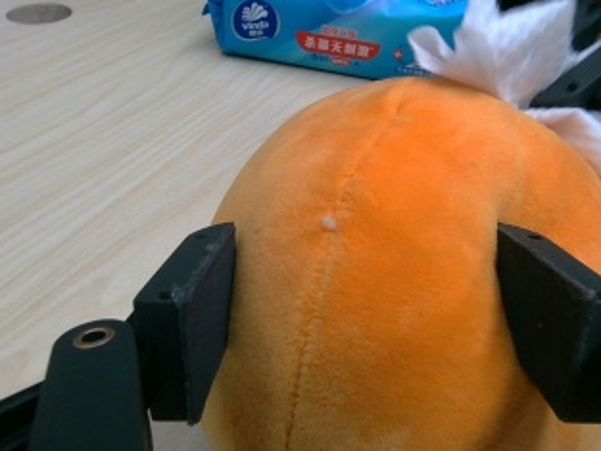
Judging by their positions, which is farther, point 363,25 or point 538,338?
point 363,25

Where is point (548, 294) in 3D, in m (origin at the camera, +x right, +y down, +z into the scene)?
(0.041, 0.012, 0.067)

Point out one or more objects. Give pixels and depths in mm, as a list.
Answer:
- plush [398,273]: 72 mm
- pack [340,27]: 290 mm

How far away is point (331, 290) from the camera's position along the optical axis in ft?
0.235

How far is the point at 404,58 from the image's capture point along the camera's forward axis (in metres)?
0.293

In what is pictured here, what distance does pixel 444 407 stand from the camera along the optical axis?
67mm

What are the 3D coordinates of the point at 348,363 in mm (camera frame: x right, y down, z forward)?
(8, 23, 69)

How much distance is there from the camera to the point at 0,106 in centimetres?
26.8

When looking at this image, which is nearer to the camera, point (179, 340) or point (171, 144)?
point (179, 340)

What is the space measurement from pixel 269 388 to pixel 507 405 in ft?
0.137

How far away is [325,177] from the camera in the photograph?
0.083m

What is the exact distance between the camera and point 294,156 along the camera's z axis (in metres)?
0.092

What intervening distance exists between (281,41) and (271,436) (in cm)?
29.2

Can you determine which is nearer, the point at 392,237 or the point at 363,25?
the point at 392,237

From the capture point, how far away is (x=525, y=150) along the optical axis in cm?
9.6

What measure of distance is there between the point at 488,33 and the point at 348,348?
0.096 meters

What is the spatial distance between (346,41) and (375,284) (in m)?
0.265

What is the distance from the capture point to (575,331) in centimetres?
6.1
